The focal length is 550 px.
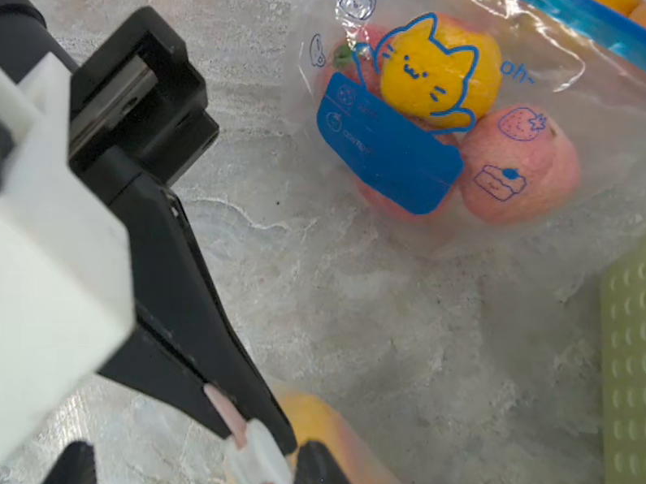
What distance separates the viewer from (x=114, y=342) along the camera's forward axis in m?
0.054

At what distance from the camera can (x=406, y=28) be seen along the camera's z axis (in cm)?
31.5

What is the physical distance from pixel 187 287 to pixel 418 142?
8.97 inches

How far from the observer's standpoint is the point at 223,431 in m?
0.142

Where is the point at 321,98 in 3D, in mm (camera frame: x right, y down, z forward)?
(-3, -89, 361)

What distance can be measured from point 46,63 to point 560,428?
356mm

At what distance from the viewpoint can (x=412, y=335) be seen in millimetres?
381

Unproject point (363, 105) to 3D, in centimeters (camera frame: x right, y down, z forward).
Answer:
(2.2, -7.9, 34.1)

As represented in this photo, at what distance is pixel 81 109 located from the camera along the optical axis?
0.399ft

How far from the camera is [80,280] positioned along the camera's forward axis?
51 mm

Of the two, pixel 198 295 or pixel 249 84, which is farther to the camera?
pixel 249 84

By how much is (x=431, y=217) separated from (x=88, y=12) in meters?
0.324

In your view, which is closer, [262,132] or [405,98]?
[405,98]

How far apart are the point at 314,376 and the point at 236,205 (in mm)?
119

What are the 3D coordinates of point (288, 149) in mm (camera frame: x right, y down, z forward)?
(-28, -65, 407)

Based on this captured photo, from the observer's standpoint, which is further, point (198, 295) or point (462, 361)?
point (462, 361)

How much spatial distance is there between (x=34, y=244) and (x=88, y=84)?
0.085 m

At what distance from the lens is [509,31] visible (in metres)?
0.292

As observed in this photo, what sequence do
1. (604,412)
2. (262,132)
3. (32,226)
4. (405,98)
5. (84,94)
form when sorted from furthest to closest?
(262,132) > (604,412) > (405,98) > (84,94) > (32,226)

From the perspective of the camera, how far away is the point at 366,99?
0.339 meters

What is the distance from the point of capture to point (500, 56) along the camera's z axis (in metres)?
0.298

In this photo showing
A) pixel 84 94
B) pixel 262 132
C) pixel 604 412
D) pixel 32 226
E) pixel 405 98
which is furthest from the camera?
pixel 262 132

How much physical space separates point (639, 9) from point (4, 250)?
0.388m
